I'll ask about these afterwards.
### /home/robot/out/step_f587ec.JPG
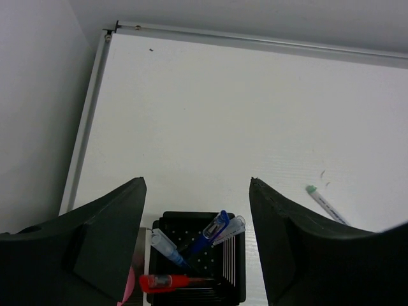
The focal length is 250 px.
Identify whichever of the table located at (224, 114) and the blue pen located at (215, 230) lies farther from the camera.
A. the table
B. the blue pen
A
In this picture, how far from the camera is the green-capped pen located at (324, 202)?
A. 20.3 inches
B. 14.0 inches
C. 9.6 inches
B
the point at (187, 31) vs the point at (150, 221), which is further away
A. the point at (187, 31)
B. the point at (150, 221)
A
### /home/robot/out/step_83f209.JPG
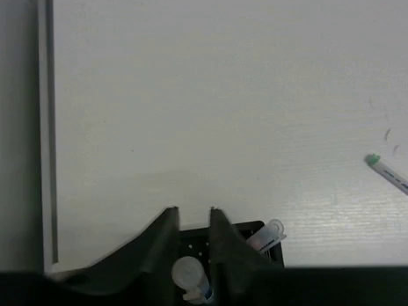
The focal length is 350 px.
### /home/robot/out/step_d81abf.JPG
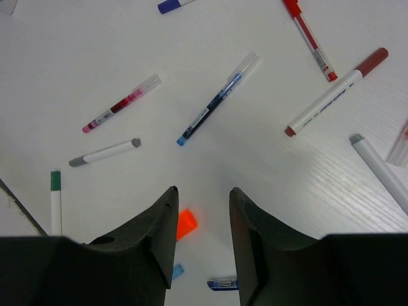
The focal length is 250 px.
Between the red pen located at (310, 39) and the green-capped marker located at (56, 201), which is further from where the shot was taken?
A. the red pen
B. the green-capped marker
B
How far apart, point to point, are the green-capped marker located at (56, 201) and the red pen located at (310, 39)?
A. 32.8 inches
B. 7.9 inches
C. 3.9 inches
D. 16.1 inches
D
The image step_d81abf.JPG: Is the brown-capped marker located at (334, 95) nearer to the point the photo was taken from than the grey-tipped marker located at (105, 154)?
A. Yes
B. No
A
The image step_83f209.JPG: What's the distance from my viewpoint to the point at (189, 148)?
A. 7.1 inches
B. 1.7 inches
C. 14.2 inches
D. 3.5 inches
C
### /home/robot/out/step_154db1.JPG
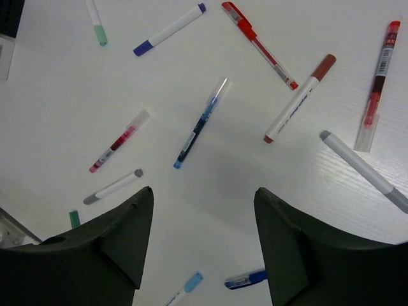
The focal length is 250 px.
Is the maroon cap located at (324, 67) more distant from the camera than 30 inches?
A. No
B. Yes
A
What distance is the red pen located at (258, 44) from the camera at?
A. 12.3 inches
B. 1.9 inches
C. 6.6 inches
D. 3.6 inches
A
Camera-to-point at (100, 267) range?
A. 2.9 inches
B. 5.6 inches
A
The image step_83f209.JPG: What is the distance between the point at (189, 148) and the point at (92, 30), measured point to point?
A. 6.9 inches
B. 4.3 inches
A
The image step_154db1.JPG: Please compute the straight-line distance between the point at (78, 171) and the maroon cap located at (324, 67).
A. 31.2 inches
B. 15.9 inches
B
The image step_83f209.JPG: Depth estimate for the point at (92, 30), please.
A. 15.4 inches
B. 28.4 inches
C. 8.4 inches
A
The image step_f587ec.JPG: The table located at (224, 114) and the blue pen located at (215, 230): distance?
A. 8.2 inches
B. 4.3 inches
A
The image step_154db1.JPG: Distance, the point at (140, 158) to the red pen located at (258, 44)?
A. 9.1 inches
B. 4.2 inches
A
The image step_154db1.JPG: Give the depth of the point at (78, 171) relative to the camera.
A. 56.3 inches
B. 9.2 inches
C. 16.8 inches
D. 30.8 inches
C
